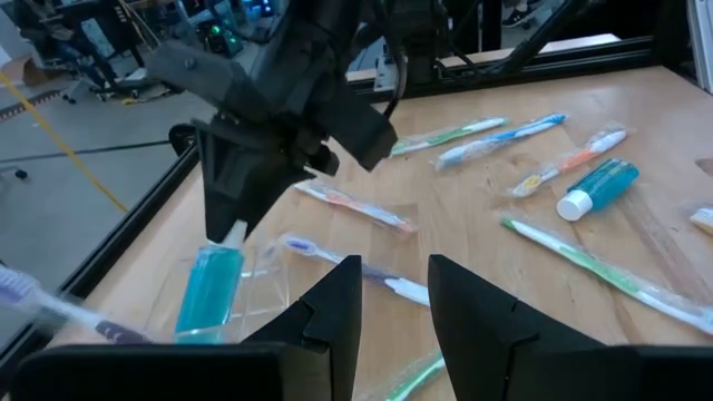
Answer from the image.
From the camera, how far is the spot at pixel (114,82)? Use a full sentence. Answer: The z-distance from the camera to the spot at pixel (114,82) is 3866 millimetres.
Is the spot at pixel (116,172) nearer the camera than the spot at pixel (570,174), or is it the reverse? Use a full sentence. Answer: Out of the spot at pixel (116,172) and the spot at pixel (570,174), closest to the camera is the spot at pixel (570,174).
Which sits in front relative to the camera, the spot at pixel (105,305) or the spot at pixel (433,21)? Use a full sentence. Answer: Comparing the spot at pixel (105,305) and the spot at pixel (433,21), the smaller distance from the camera belongs to the spot at pixel (105,305).
